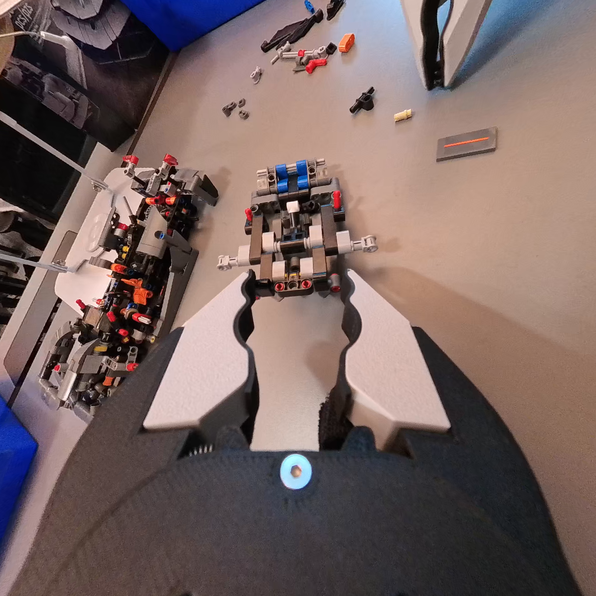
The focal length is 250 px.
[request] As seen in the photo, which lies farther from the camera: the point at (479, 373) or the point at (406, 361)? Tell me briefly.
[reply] The point at (479, 373) sits farther back.
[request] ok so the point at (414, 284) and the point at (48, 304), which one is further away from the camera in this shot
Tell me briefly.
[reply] The point at (48, 304), by depth.
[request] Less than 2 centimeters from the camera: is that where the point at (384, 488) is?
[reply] No.
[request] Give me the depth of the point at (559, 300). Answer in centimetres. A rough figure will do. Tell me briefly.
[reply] Roughly 12 centimeters.
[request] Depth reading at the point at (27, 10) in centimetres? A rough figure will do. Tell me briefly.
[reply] Roughly 31 centimeters.
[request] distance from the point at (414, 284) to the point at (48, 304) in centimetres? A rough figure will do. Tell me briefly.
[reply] Roughly 54 centimeters in a straight line.
